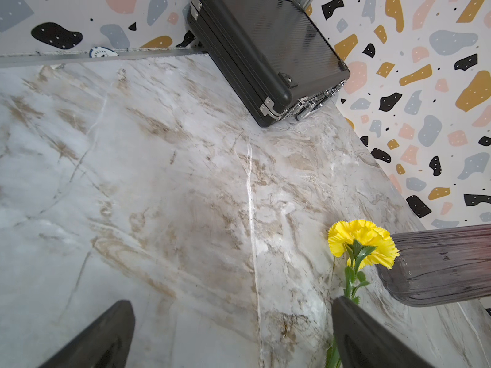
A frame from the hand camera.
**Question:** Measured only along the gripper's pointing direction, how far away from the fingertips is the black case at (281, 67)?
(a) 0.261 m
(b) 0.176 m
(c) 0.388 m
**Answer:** (a)

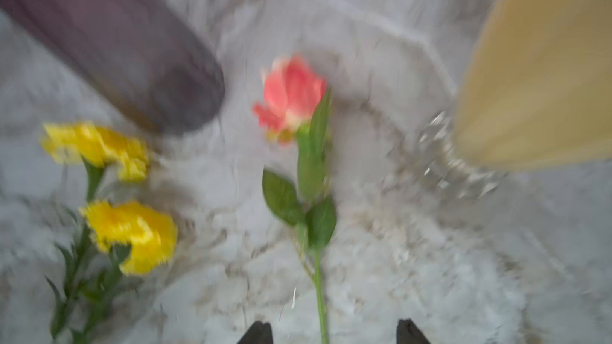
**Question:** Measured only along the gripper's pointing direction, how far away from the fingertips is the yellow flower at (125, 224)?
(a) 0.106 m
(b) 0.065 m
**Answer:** (a)

